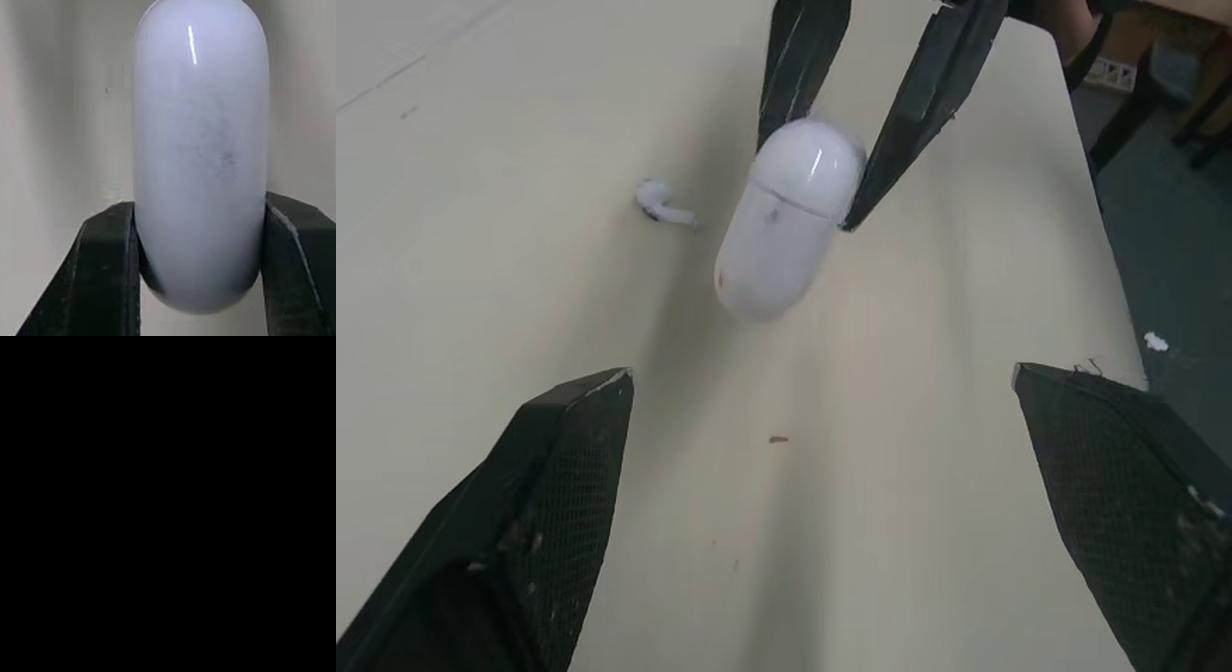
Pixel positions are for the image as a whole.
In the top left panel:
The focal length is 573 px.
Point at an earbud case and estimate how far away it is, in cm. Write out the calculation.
Position in the image: (200, 143)
Edge pixels: (135, 150), (268, 150)
Size in the image = 268 − 135 = 133 px
True size ≈ 1.9 cm
Depth = focal length × true size / size in the image = 573 × 1.9 / 133 = 8.2 cm
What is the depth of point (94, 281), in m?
0.07
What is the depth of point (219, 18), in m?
0.08
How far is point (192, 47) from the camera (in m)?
0.08
